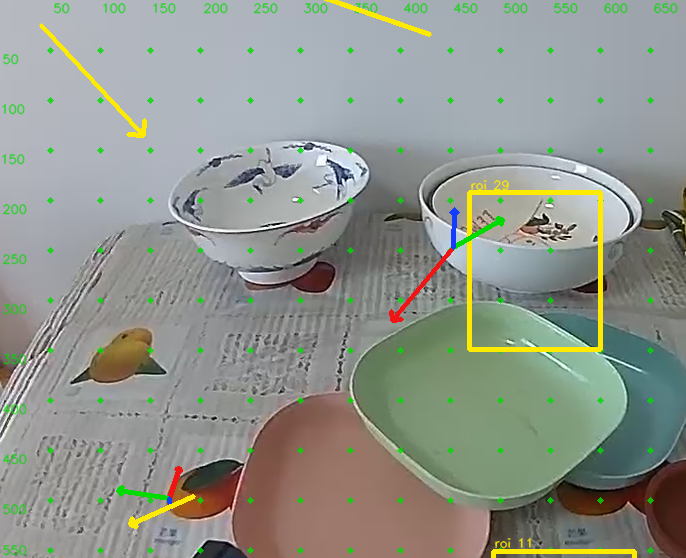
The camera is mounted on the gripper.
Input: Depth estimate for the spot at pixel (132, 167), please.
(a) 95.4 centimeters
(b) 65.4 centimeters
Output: (b)
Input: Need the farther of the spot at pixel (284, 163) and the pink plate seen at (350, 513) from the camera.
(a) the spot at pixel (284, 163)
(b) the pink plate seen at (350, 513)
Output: (a)
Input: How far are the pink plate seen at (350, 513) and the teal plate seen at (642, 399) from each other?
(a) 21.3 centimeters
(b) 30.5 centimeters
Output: (a)
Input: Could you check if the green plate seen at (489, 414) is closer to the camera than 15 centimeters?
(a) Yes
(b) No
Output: (b)
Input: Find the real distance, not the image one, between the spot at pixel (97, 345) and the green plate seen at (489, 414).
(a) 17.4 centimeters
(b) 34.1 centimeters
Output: (b)
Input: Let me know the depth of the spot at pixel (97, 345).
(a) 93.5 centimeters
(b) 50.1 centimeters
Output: (b)
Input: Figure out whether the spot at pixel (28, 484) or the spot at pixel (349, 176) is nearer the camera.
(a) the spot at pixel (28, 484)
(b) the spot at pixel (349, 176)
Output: (a)
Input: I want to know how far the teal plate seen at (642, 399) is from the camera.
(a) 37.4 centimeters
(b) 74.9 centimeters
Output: (a)
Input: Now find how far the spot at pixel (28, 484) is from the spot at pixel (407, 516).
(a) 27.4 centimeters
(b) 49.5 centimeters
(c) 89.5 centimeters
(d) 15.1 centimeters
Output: (a)
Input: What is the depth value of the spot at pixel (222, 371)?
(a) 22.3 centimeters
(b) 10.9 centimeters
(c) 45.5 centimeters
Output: (c)
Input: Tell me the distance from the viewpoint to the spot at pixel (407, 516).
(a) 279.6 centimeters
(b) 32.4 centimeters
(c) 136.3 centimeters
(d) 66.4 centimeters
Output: (b)
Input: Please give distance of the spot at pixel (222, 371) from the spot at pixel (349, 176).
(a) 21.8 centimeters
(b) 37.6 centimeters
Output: (a)
